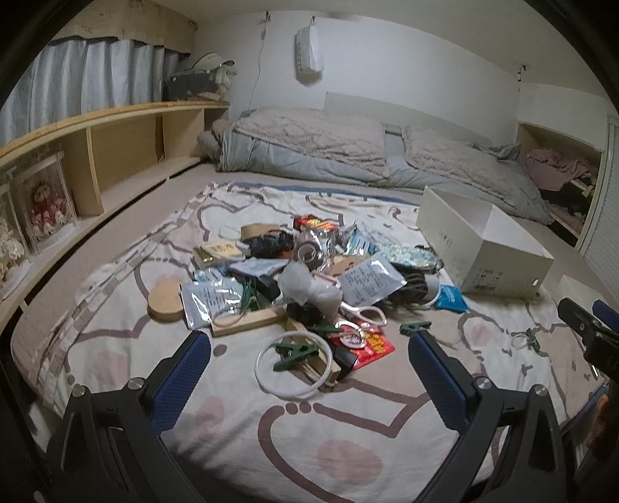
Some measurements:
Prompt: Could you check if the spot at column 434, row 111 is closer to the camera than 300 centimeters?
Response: yep

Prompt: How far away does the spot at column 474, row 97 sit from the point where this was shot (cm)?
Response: 94.0 centimeters

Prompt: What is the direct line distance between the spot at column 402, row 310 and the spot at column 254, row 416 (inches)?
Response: 9.9 inches

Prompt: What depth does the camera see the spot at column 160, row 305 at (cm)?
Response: 26.3 centimeters

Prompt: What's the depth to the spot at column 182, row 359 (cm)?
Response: 8.0 centimeters

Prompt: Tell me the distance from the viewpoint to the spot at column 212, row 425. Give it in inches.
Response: 6.6 inches

